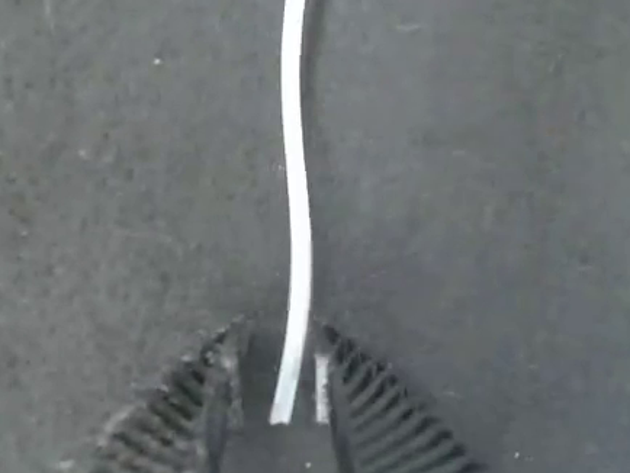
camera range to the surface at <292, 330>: 0.145 meters
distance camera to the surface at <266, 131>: 0.140 meters
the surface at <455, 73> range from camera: 0.156 meters
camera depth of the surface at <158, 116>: 0.133 meters
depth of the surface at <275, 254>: 0.142 meters
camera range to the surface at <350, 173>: 0.148 meters
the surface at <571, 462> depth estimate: 0.172 meters
